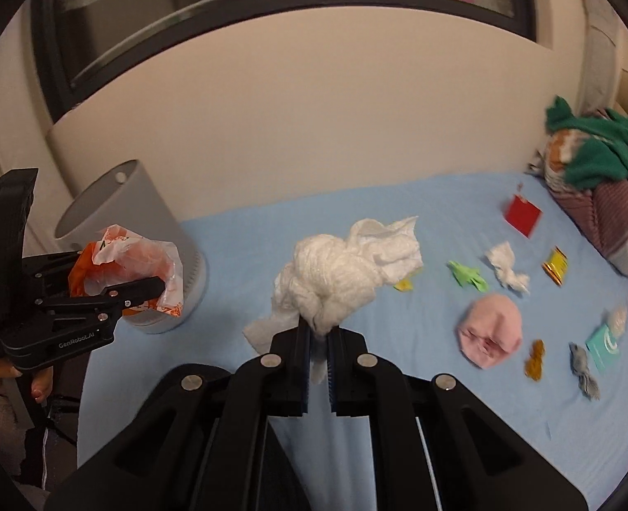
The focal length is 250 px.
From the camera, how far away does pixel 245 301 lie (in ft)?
1.51

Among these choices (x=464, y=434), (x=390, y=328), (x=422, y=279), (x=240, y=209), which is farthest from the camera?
(x=240, y=209)

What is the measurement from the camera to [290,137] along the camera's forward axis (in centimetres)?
54.3

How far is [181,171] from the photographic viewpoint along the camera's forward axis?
0.56 m

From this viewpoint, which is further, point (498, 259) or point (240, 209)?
point (240, 209)

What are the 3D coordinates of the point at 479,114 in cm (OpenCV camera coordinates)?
(44.8, -37.7, 50.7)

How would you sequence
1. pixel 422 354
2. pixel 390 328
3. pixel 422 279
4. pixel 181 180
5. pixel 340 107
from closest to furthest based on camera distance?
pixel 422 354
pixel 390 328
pixel 422 279
pixel 340 107
pixel 181 180

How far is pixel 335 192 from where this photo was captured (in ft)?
2.15

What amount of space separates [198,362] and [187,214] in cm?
43.8

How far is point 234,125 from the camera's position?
1.654 ft

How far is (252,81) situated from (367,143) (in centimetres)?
30.7

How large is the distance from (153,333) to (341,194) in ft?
1.80

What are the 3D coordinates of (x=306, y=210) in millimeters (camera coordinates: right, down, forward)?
(-18, -110, 620)

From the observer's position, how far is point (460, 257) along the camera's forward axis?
0.45 metres

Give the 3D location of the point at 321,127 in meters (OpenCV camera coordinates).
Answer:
(0.016, -0.292, 0.532)

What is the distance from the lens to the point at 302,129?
532 millimetres

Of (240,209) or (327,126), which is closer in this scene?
(327,126)

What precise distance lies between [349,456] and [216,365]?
0.25m

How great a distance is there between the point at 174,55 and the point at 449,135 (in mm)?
696

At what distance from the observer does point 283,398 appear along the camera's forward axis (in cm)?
6.5

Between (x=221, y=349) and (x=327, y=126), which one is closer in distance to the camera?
(x=221, y=349)

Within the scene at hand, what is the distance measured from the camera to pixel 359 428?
28.6 centimetres

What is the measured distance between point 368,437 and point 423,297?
0.808ft
